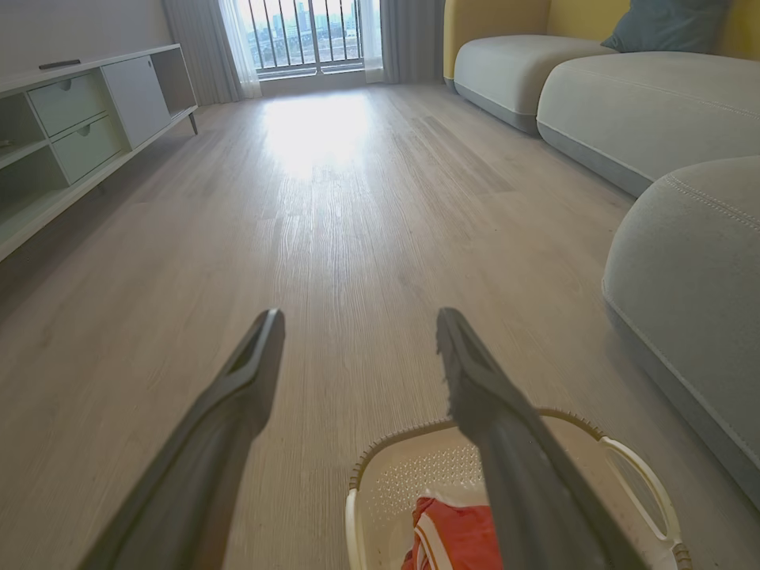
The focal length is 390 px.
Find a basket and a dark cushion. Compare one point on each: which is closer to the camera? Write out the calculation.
Basket: at (390, 490), depth ~ 47.0 cm
Dark cushion: at (666, 24), depth ~ 140.3 cm
Comparison: 47.0 < 140.3
Closer: basket
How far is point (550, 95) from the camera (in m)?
1.521
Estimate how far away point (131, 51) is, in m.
2.261
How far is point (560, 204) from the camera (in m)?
1.232
